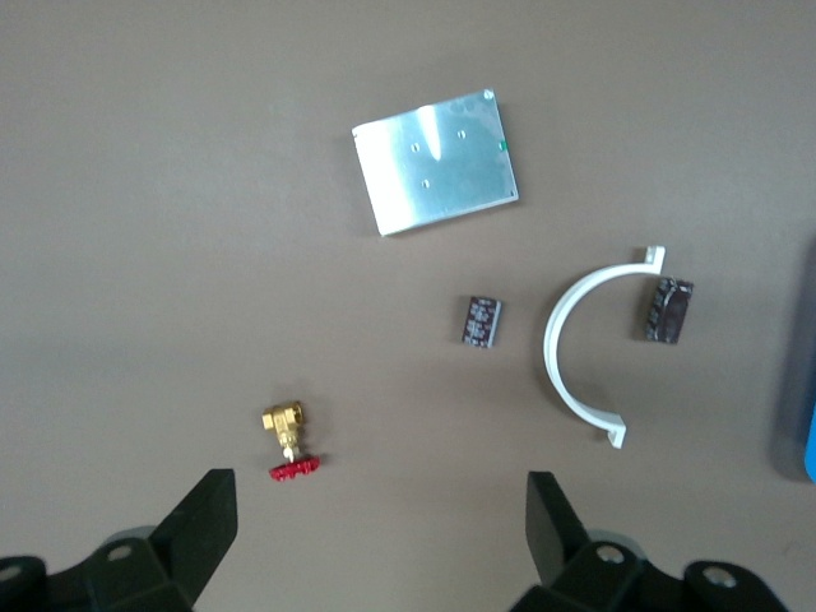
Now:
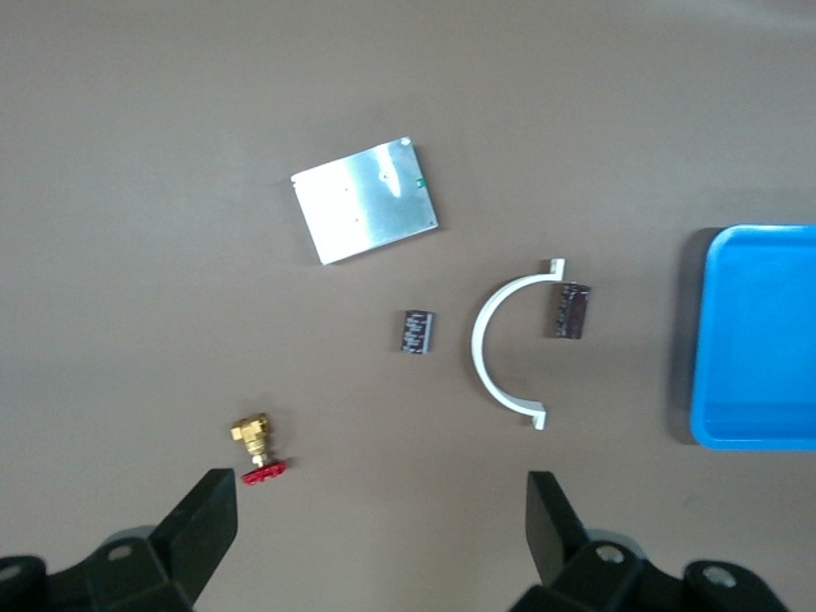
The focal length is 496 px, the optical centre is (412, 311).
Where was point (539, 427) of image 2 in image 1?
[617, 445]
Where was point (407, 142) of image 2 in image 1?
[490, 95]
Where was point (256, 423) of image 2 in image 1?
[290, 412]
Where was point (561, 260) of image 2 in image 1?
[661, 249]
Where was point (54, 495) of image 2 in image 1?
[67, 471]
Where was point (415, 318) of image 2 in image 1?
[481, 305]
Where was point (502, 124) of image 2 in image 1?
[603, 83]
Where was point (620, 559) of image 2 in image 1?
on the gripper
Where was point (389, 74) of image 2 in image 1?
[474, 18]
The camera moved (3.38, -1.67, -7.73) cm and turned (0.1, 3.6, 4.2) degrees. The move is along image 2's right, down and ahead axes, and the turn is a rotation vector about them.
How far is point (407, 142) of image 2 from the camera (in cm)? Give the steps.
In image 1: (490, 95)
Lens distortion: small
With the camera's turn undone = (490, 95) rotated by (-0.1, -3.6, -4.2) degrees = (442, 94)
Disparity in y = 94 − 142 = -48 px
Pixels from centre = 94 − 311 = -217 px
Depth = (focal length × move down − pixels from centre × move ahead) / disparity = (496 × (-1.67) − (-217) × (-7.73)) / (-48) = (-828.32 − 1677.41) / (-48) = -2505.73 / (-48) = 52.2 cm
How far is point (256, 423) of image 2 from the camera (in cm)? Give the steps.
In image 1: (290, 412)
Lens distortion: small
With the camera's turn undone = (290, 412) rotated by (-0.1, -3.6, -4.2) degrees = (264, 425)
Disparity in x = 264 − 256 = 8 px, too small to triangulate
Estimated depth ≈ 57.1 cm
